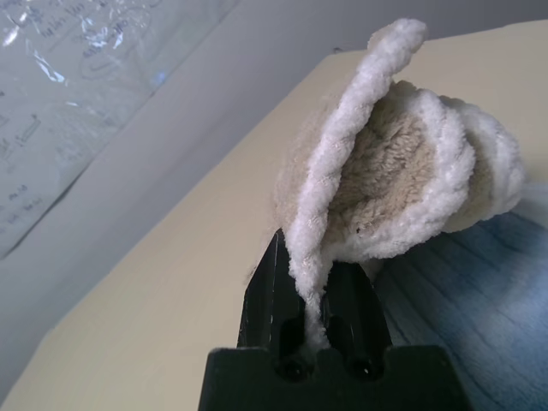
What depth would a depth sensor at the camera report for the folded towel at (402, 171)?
10.0cm

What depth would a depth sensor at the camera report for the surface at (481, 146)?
10.3cm

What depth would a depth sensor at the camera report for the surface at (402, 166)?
10.0cm

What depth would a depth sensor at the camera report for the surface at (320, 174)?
9.2cm

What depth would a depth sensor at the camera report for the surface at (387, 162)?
10.0cm

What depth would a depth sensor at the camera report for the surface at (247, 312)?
8.7cm

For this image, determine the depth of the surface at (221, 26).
93.9cm

